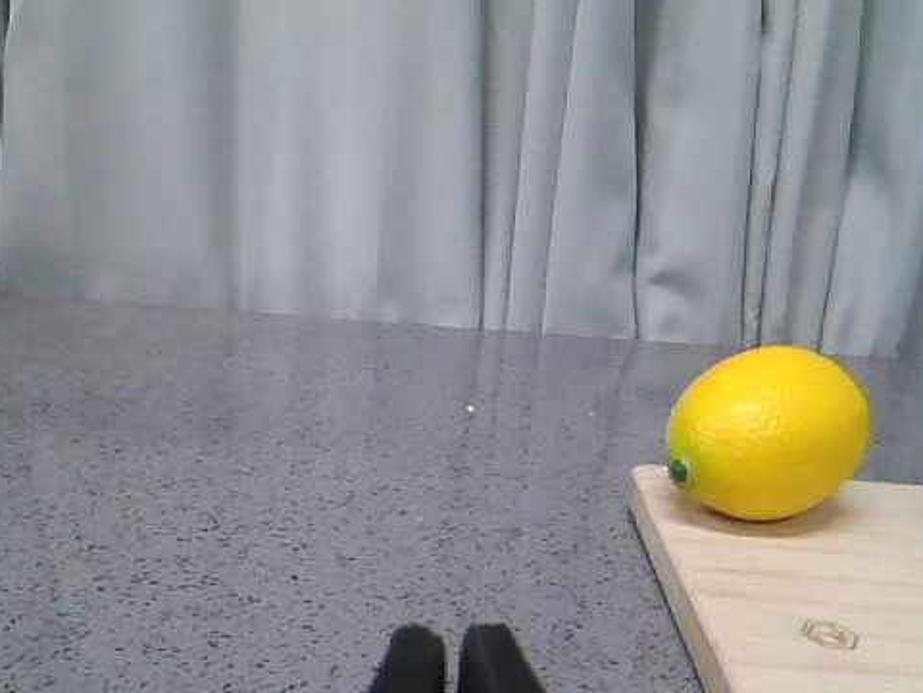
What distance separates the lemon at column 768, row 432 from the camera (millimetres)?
351 mm
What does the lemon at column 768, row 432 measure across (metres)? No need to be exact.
0.08 m
